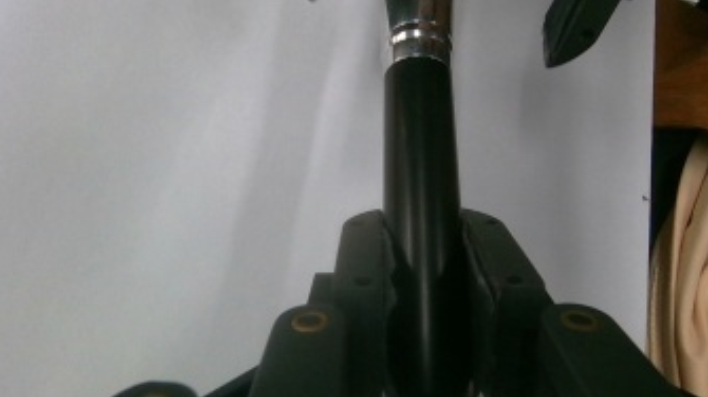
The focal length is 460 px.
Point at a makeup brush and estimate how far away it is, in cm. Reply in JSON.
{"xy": [421, 229], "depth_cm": 9.4}
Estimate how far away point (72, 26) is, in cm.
17.6
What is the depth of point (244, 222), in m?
0.16
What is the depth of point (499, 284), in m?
0.08
